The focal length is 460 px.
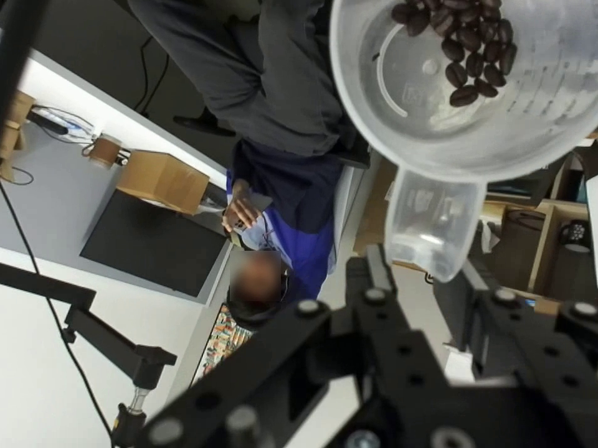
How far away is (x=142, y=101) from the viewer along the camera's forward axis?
2.10m

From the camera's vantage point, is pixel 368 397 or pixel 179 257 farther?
pixel 179 257

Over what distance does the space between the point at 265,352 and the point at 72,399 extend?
2823mm

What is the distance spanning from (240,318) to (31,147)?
1.07 metres

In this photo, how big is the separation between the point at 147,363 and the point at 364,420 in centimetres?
46.8

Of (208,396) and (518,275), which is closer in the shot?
(208,396)

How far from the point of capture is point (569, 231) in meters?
1.90

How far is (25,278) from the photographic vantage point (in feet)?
1.96

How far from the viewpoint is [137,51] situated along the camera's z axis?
207.2 cm

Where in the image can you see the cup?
(556, 124)

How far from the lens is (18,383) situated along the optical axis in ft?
7.44

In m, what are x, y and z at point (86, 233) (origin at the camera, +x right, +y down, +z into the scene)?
(-0.980, 0.045, 2.175)

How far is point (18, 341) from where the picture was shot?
2201mm

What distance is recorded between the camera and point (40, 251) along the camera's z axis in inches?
80.51

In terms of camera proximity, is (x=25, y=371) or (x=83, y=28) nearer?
(x=83, y=28)

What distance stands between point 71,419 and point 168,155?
1672mm

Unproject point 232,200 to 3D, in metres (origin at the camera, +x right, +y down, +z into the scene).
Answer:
(-0.219, -0.078, 1.535)

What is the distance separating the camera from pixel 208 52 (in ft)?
4.11
